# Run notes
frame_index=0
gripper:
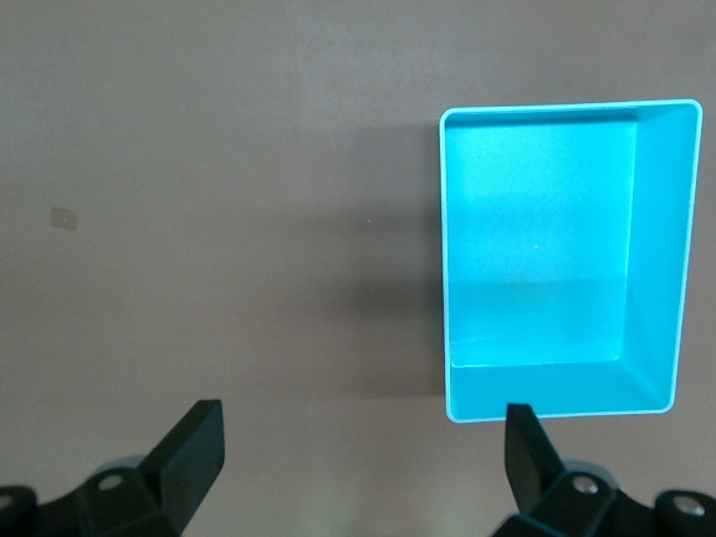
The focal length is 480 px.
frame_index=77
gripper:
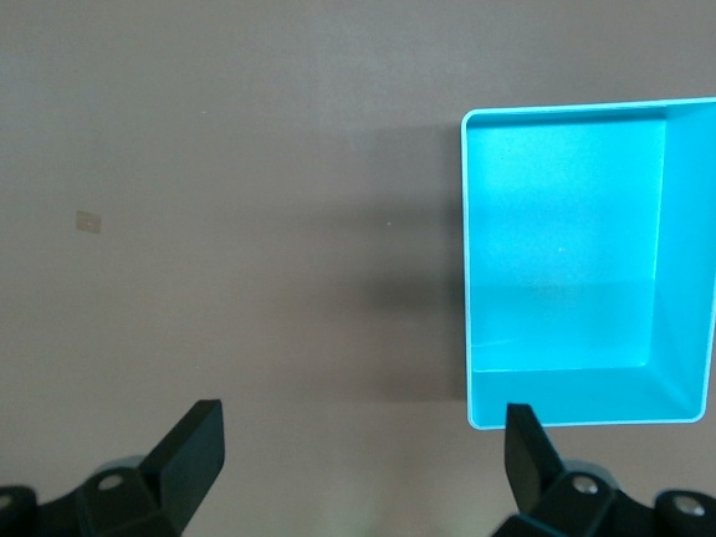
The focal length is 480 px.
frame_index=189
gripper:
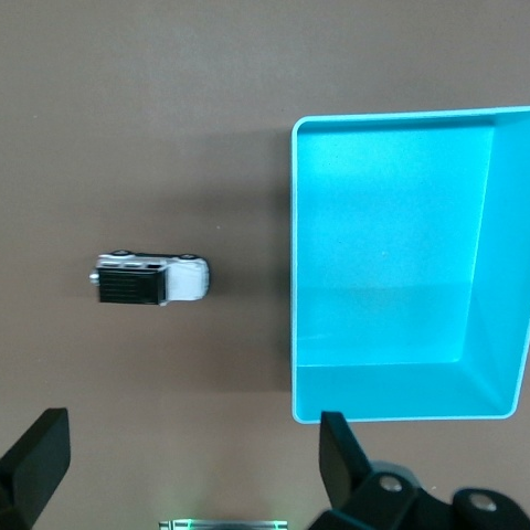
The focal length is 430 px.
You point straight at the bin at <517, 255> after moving 31.1 cm to the right and 3.9 cm up.
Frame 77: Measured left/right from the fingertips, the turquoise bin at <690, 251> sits 30.8 cm to the right.
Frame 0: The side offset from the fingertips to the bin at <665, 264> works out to 28.9 cm to the right.
